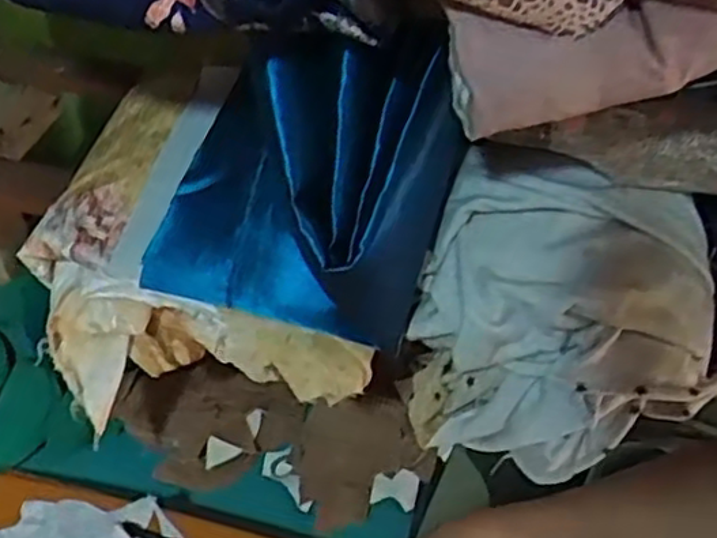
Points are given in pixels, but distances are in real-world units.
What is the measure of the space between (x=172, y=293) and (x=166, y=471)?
0.29 m

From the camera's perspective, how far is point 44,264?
568mm

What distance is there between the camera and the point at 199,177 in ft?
1.87

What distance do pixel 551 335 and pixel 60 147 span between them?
0.77 meters

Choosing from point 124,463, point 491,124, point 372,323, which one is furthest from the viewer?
point 124,463

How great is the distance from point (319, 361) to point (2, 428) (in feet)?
1.29

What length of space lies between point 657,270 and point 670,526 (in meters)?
0.16

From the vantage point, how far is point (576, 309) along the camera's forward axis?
484 mm

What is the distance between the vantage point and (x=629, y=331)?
1.596ft

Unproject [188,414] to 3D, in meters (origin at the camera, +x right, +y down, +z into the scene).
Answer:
(-0.160, 0.137, 0.772)

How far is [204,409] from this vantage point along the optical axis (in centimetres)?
77.5

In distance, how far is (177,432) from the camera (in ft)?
2.52

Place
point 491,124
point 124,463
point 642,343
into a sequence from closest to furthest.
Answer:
point 491,124
point 642,343
point 124,463

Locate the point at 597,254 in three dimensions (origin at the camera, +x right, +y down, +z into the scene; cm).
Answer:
(14.5, -0.9, 50.4)

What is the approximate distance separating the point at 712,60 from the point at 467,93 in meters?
0.11

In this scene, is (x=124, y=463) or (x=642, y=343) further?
(x=124, y=463)

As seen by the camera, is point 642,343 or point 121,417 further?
point 121,417

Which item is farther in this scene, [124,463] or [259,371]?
[124,463]

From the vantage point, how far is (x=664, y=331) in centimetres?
49.3

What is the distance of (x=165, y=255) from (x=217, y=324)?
59 millimetres

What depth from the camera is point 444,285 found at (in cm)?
52.9

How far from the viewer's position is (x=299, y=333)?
542 millimetres

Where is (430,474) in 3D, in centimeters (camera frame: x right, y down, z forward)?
(6.5, 18.5, 74.7)
